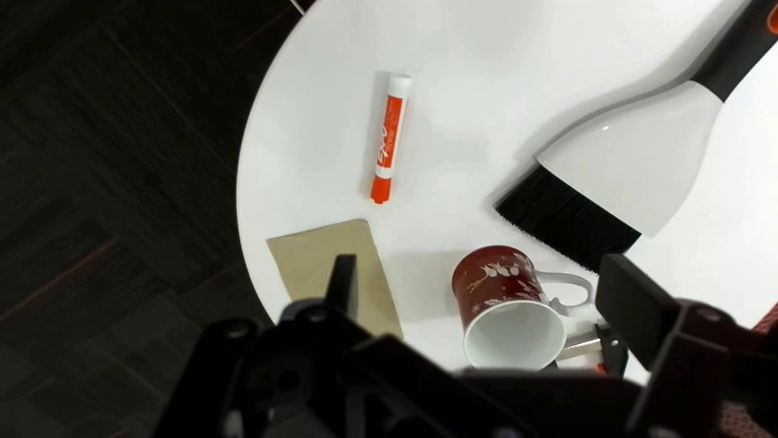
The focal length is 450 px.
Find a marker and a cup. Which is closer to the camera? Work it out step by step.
Marker: pixel (401, 81), depth ≈ 37.2 cm
Cup: pixel (512, 318), depth ≈ 46.5 cm
Compare the depths: 37.2 < 46.5
Closer to the camera: marker
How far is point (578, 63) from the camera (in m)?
0.382
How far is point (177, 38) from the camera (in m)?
1.018
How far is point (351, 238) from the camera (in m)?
0.462
